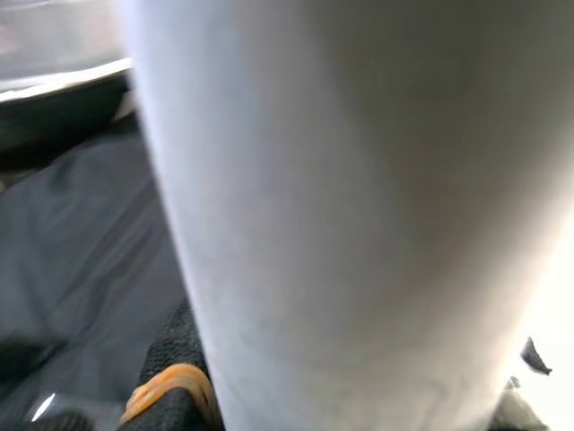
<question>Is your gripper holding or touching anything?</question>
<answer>I can't tell for sure, but a large grey object is right in front of my camera.</answer>
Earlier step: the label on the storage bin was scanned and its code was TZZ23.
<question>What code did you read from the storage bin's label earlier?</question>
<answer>TZZ23</answer>
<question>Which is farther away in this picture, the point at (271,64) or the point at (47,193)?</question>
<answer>The point at (47,193).</answer>
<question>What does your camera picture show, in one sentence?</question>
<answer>It shows a blurry close-up of a big, smooth grey object that narrows towards the bottom, with dark material and an orange band to its left and bright white to its right.</answer>
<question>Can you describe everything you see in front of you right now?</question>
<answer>A large, smooth, pale grey shape fills most of my view, close to the camera and blurry. To the left there is dark grey and black material, with something shiny and silvery above it, and an orange band wrapped around something black and textured near the bottom. The right side is very bright and washed out.</answer>
